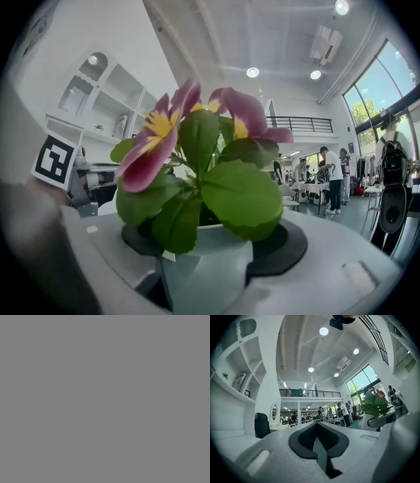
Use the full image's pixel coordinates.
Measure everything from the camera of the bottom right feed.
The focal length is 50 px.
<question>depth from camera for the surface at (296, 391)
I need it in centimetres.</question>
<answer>480.1</answer>
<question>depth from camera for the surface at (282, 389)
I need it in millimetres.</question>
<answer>4349</answer>
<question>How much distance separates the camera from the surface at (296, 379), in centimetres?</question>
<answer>527.5</answer>
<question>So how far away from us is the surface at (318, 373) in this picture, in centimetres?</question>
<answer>502.8</answer>
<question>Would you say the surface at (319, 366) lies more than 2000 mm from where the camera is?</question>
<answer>yes</answer>
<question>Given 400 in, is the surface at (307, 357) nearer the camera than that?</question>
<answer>yes</answer>
